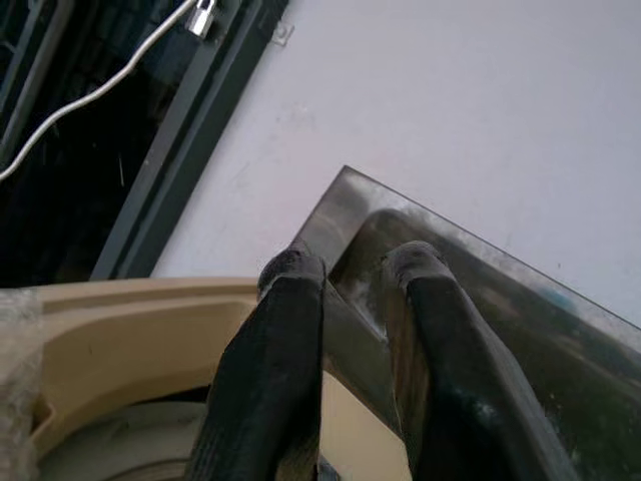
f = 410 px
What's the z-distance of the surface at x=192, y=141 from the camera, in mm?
665mm

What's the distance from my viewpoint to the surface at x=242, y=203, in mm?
641mm

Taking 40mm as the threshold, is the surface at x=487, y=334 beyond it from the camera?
yes

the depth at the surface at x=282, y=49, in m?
0.640m

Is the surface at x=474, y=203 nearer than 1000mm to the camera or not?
yes

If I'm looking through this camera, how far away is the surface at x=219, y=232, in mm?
657mm

